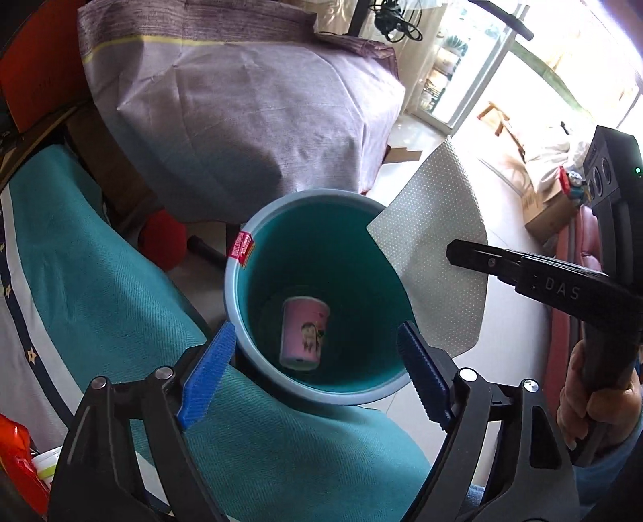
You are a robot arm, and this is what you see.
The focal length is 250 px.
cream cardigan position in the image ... not in the image
can see the purple cloth-covered bulk ... yes
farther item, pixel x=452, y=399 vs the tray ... tray not visible
which nearer the teal trash bin or pixel x=472, y=171 ... the teal trash bin
